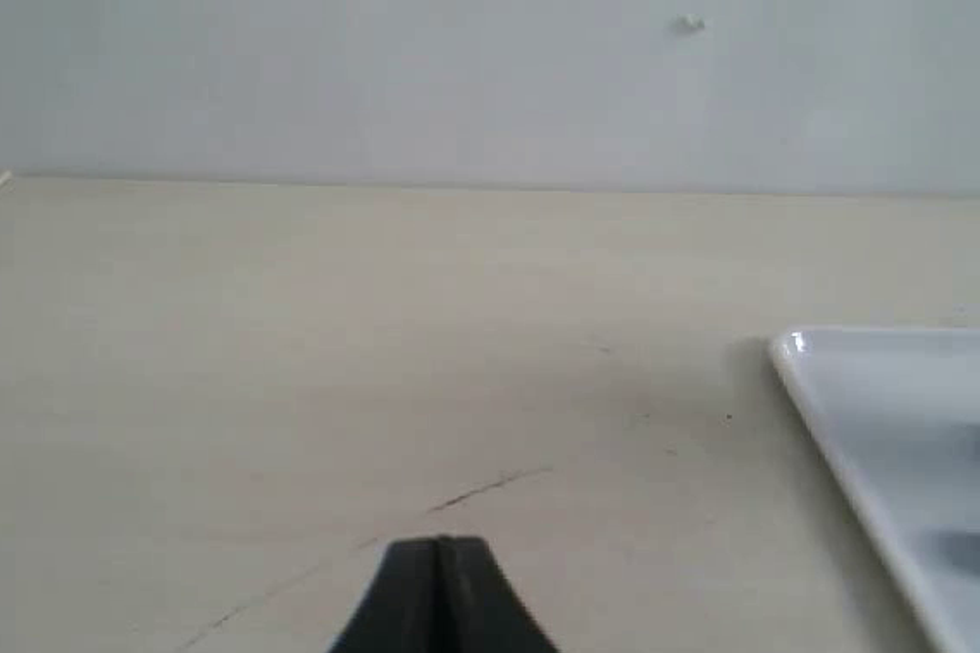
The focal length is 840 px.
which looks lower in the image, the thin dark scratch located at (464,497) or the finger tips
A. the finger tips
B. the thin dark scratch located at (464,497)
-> A. the finger tips
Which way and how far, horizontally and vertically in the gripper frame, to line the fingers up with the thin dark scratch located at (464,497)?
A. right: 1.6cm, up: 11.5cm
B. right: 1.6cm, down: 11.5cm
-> B. right: 1.6cm, down: 11.5cm
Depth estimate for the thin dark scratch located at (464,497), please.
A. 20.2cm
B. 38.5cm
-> B. 38.5cm
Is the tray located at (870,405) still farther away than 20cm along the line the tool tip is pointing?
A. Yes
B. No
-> A. Yes
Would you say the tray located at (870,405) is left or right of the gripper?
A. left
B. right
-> B. right
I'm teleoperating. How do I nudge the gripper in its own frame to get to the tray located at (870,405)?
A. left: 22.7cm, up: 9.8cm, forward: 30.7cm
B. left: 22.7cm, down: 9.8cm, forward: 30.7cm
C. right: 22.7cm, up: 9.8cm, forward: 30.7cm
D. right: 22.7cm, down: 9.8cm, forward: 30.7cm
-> D. right: 22.7cm, down: 9.8cm, forward: 30.7cm
